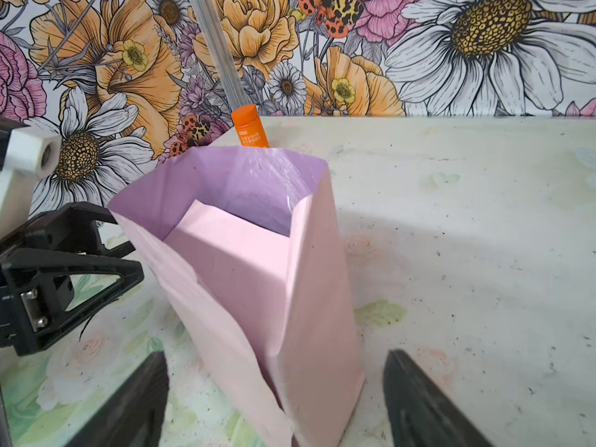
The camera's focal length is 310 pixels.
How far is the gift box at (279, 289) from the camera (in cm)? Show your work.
Actual size: about 22.9 cm
Endpoints: (194, 148), (352, 408)
Size in the image = sqrt((352 - 194)^2 + (408 - 148)^2) = 304 px
Depth = focal length * actual size / size in the image = 310 * 22.9 / 304 = 23.4 cm
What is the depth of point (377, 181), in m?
0.472
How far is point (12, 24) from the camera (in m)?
0.562
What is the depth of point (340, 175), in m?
0.515
